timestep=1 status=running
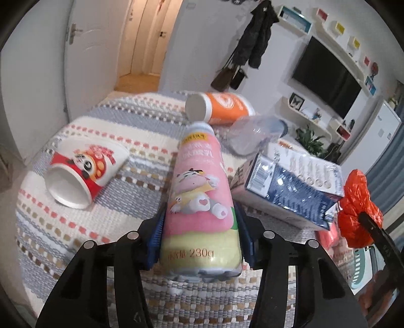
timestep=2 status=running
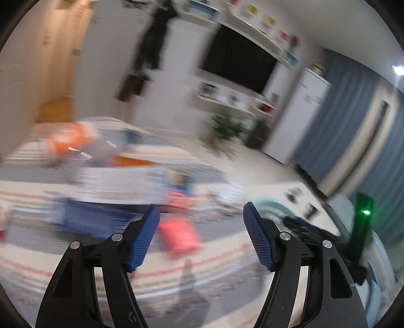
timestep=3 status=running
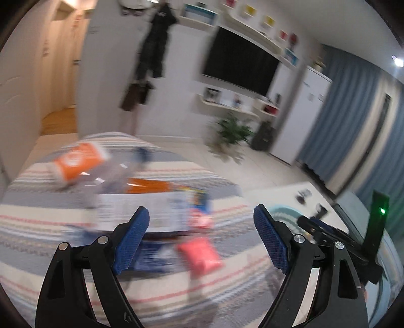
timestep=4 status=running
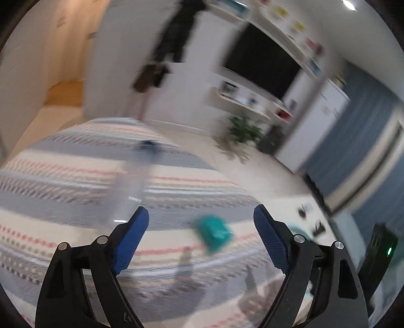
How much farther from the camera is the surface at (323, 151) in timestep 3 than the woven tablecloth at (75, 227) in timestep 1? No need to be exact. 196 cm
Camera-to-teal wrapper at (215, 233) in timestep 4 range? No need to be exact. 20 cm
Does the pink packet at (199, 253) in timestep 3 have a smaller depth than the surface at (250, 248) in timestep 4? Yep
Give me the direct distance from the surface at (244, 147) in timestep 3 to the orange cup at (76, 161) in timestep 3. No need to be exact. 245 cm
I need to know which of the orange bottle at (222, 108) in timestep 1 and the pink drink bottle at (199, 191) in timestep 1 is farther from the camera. The orange bottle
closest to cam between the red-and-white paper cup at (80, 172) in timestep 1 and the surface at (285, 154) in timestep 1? The red-and-white paper cup at (80, 172) in timestep 1
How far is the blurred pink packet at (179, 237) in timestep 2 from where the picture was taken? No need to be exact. 19 cm
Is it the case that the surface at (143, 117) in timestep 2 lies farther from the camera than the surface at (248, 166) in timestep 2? Nope
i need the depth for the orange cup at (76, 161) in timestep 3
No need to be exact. 21 cm
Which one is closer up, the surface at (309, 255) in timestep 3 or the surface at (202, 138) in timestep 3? The surface at (309, 255) in timestep 3
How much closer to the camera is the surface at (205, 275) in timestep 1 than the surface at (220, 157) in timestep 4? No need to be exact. 173 cm
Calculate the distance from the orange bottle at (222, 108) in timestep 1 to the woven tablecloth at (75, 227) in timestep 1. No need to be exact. 25 cm
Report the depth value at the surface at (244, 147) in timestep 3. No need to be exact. 246 cm
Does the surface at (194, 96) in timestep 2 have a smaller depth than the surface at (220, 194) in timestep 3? Nope
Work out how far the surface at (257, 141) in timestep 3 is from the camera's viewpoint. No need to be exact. 244 cm
